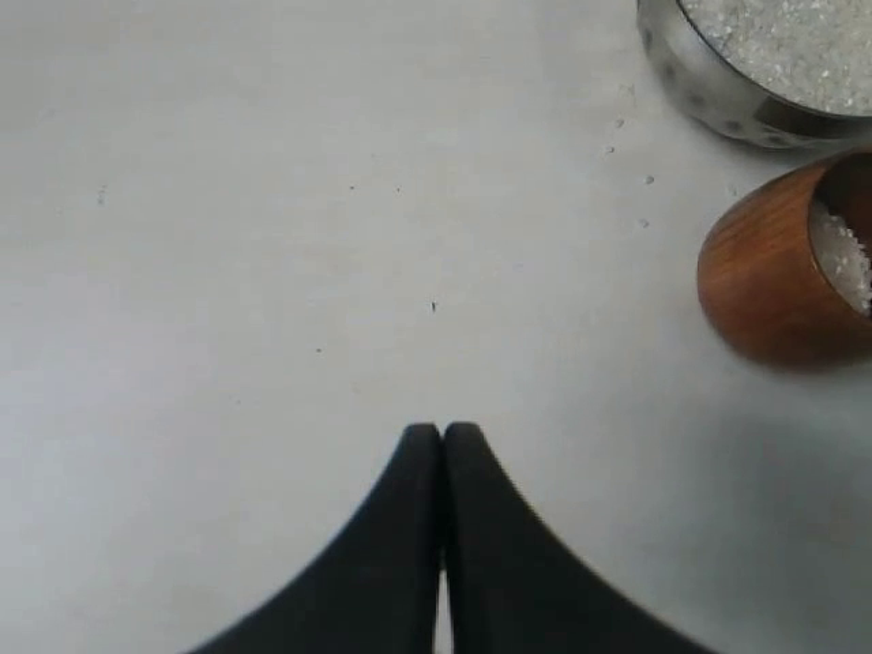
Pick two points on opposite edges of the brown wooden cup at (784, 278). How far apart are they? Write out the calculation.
Real size ≈ 7.0 cm
Edges: (784, 176), (784, 365)
Size in the image = 365 − 176 = 189 px
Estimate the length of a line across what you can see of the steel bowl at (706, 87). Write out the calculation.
Real size ≈ 8.7 cm
Edges: (639, 30), (827, 144)
Size in the image = √((827 − 639)² + (144 − 30)²) = 220 px
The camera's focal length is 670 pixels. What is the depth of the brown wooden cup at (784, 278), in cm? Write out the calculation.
Depth = focal length × real size / size in the image = 670 × 7.0 / 189 = 24.8 cm
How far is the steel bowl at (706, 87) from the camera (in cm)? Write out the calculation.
Depth = focal length × real size / size in the image = 670 × 8.7 / 220 = 26.5 cm
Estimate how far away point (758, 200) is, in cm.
24.3
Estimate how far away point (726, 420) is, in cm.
27.8
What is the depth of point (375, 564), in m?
0.07
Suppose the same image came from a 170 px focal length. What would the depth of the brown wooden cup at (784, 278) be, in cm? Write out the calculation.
Depth = focal length × real size / size in the image = 170 × 7.0 / 189 = 6.3 cm
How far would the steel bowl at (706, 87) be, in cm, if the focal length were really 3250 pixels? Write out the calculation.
Depth = focal length × real size / size in the image = 3250 × 8.7 / 220 = 128.5 cm
